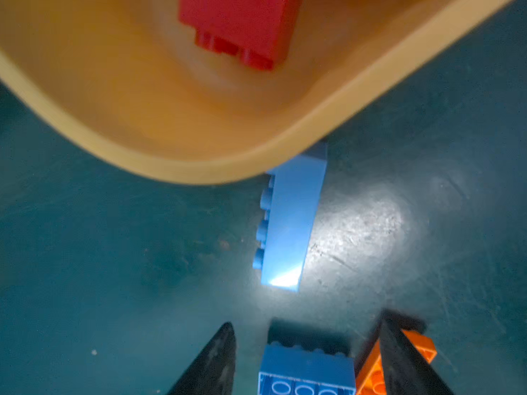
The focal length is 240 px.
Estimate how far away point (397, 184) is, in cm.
12.8
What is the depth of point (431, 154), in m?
0.121
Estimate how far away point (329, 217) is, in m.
0.138
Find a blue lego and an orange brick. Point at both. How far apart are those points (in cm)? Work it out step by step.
Blue lego: at (306, 380), depth ≈ 15.5 cm
Orange brick: at (371, 385), depth ≈ 17.5 cm
Offset in the image plane ≈ 5.0 cm
Depth offset = 17.5 − 15.5 = 2.0 cm
Total distance = √(offset in the image plane² + depth offset²) = √(5.0² + 2.0²) = 5.4 cm
